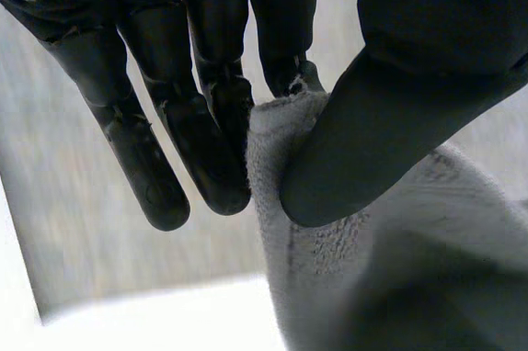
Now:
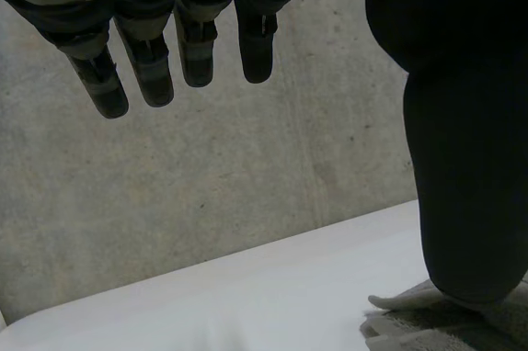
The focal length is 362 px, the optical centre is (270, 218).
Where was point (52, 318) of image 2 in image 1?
[89, 322]
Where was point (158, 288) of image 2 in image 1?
[202, 303]
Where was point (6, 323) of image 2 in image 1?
[43, 318]
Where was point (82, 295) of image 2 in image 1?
[121, 298]
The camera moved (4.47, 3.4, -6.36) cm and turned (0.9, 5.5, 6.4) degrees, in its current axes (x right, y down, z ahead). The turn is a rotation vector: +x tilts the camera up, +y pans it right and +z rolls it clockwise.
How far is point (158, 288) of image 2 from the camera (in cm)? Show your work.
In image 1: (202, 303)
Lens distortion: small
Corrected for the turn = (202, 303) rotated by (-0.9, -5.5, -6.4) degrees = (176, 320)
Disparity in y = 320 − 288 = 32 px
Pixels from centre = 320 − 218 = 102 px
Depth = (focal length × move down − pixels from centre × move ahead) / disparity = (362 × 3.4 − 102 × (-6.36)) / 32 = (1230.8 − (-648.72)) / 32 = 1879.52 / 32 = 58.7 cm
